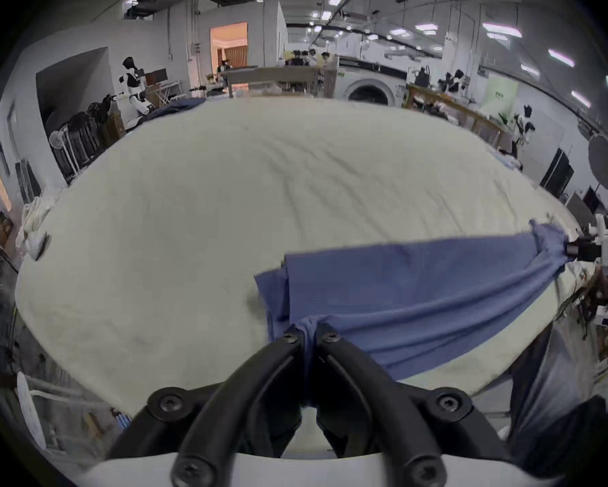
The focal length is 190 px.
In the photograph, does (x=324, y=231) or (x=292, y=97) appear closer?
(x=324, y=231)

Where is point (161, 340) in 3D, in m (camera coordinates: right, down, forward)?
(-0.126, 0.087, 0.127)

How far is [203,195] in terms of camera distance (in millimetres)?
238

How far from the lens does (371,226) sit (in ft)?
0.744

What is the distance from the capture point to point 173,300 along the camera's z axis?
0.482 ft

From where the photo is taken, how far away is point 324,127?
17.51 inches

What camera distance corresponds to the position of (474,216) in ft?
0.869

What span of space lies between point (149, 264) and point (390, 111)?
1.053m

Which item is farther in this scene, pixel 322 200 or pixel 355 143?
pixel 355 143

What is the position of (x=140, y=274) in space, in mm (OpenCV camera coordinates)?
(-173, 33, 156)

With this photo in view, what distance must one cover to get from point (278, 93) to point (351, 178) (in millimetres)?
1947

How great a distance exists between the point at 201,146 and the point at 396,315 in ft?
1.474

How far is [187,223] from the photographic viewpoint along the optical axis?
0.204 metres

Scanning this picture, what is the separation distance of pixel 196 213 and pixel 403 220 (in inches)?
10.66

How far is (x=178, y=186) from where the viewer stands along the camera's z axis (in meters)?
0.249

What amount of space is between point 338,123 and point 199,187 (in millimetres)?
438

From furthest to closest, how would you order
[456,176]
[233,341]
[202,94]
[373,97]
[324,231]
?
[202,94] → [373,97] → [456,176] → [324,231] → [233,341]

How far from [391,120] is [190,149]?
69.2 centimetres

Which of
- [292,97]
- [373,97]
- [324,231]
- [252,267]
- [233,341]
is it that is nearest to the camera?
[233,341]

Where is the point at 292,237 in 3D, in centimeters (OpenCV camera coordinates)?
(-1.2, -0.7, 20.7)

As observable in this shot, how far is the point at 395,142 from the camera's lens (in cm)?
42.5

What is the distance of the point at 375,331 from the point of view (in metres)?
0.150

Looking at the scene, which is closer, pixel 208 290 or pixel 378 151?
pixel 208 290
